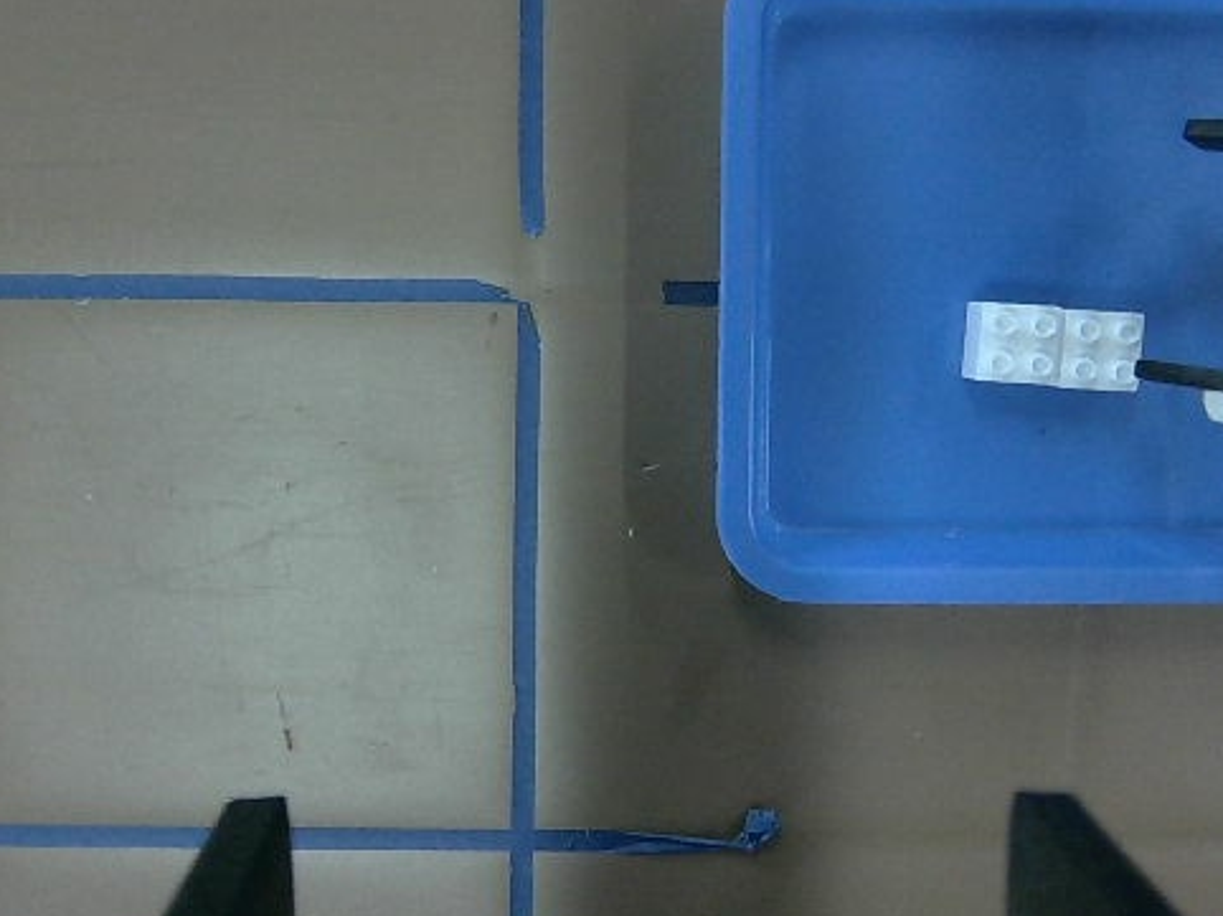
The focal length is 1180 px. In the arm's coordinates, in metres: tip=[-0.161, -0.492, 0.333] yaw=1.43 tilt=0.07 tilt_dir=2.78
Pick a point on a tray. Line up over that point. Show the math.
Tray: pixel (955, 102)
Going straight down, the gripper lands at: (589, 482)
Offset right in the image ≈ 0.156 m
Offset up in the image ≈ 0.156 m
Image right, in the arm's axes = (cos(yaw), sin(yaw)) = (cos(1.43), sin(1.43)) = (0.140, 0.990)
Image up, in the arm's axes = (-sin(yaw), cos(yaw)) = (-0.990, 0.140)
Move = offset right × image right + offset up × image up = 0.156 × (0.140, 0.990) + 0.156 × (-0.990, 0.140) = (-0.133, 0.176) m
Target = tip + move = (-0.161, -0.492) + (-0.133, 0.176) = (-0.294, -0.316) m
Distance to move = √((-0.133)² + 0.176²) = 0.221 m
Lined up to begin with (within 0.02 m)? 0.221 ≥ 0.02, so no
